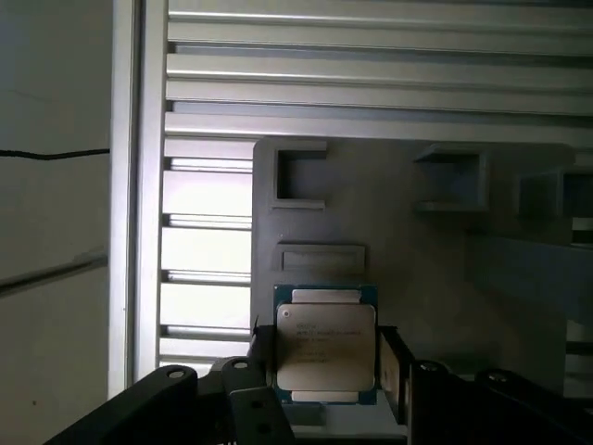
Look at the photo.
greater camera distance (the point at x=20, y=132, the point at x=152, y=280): point at x=20, y=132
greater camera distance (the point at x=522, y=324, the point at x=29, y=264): point at x=29, y=264
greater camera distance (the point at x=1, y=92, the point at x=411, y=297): point at x=1, y=92
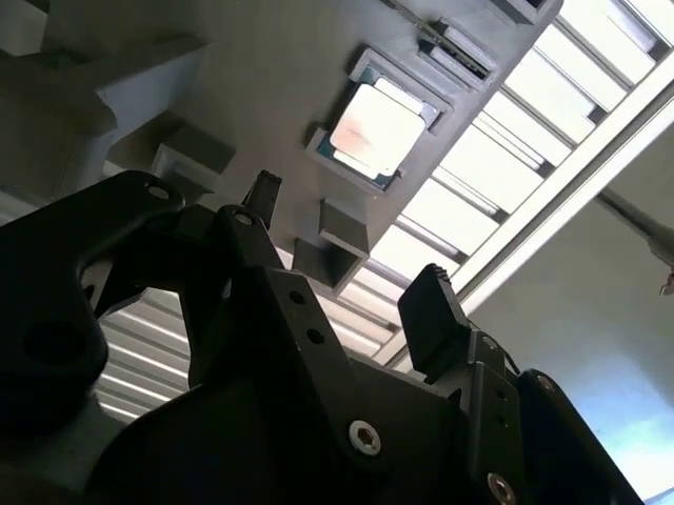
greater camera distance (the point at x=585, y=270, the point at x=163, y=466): point at x=585, y=270
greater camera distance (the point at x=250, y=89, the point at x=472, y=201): point at x=472, y=201
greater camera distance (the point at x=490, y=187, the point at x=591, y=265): point at x=591, y=265
